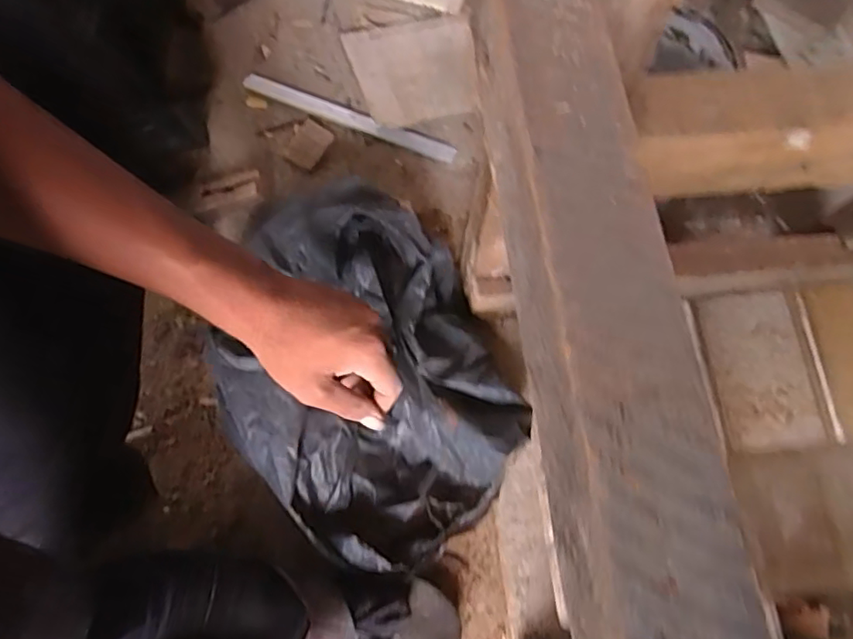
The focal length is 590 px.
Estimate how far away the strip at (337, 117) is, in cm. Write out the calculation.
Endpoints: (243, 80), (456, 157)
True size ≈ 24.3 cm
Size in the image = √((456 − 243)² + (157 − 80)²) = 226 px
Depth = focal length × true size ÷ size in the image = 590 × 24.3 ÷ 226 = 63.4 cm
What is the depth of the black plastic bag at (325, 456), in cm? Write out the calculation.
Endpoints: (263, 207), (441, 551)
True size ≈ 32.4 cm
Size in the image = √((441 − 263)² + (551 − 207)²) = 387 px
Depth = focal length × true size ÷ size in the image = 590 × 32.4 ÷ 387 = 49.4 cm
